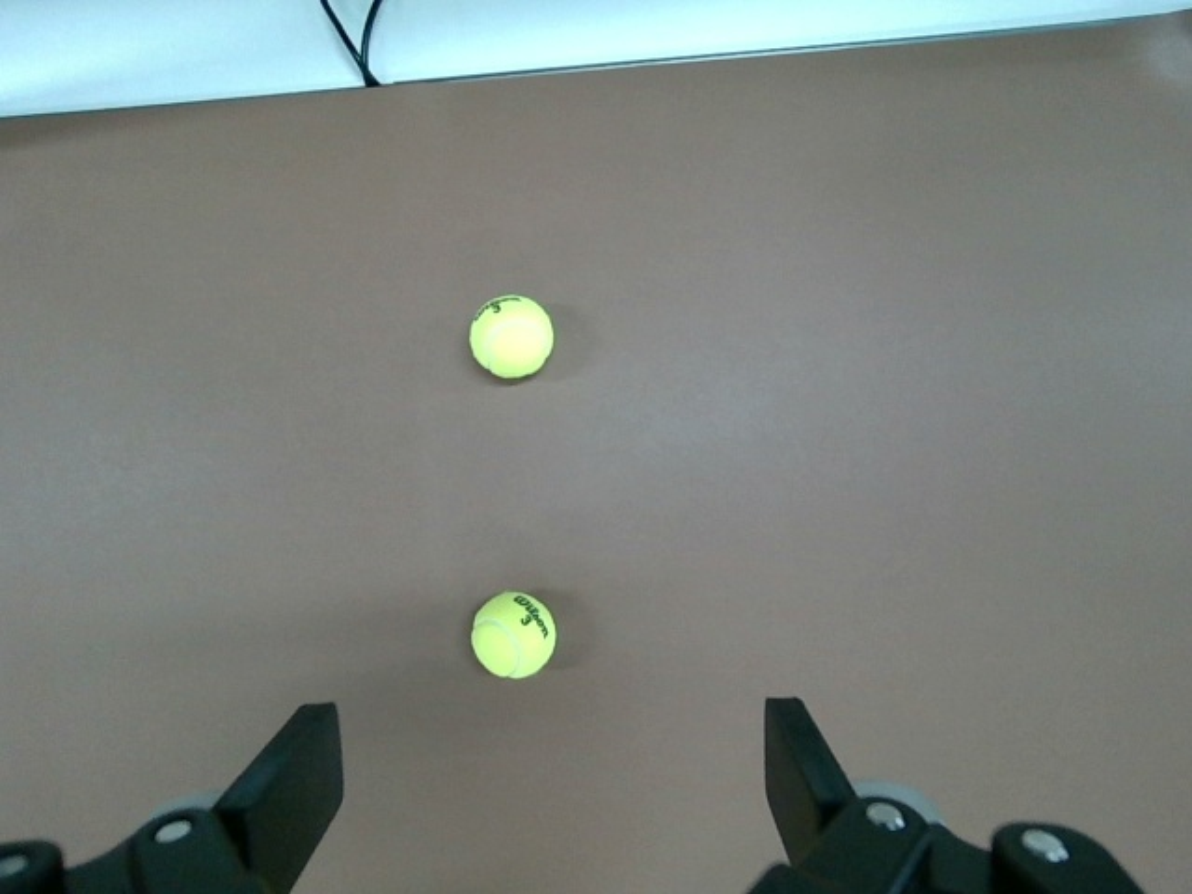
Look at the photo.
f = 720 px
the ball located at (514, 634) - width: 6.5 centimeters
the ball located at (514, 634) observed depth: 56.1 centimeters
